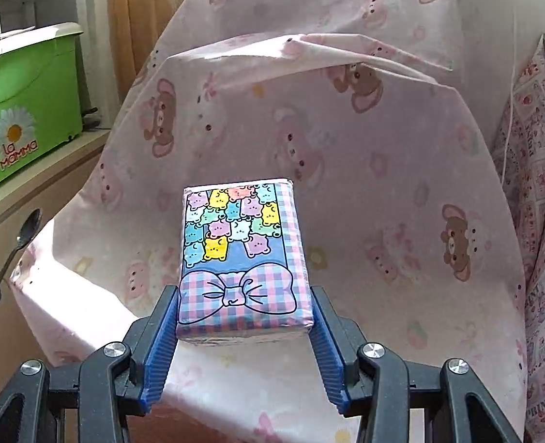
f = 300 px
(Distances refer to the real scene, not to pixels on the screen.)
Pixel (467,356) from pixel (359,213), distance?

0.192 m.

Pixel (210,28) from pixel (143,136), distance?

0.234 m.

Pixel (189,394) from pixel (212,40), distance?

0.494 m.

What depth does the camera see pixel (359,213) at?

0.316 m.

